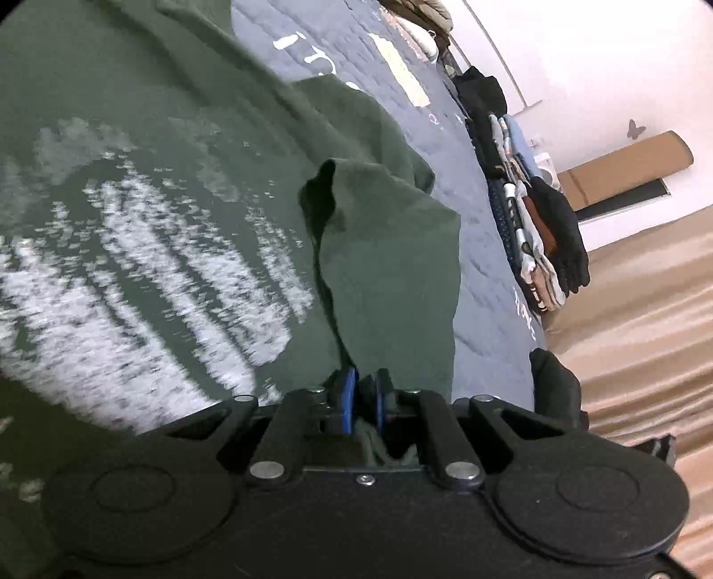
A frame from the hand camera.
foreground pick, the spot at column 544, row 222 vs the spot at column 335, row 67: the spot at column 335, row 67
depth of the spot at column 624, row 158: 140.3 cm
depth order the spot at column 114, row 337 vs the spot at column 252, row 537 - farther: the spot at column 114, row 337
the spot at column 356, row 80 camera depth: 32.2 cm
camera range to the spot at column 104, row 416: 6.6 cm
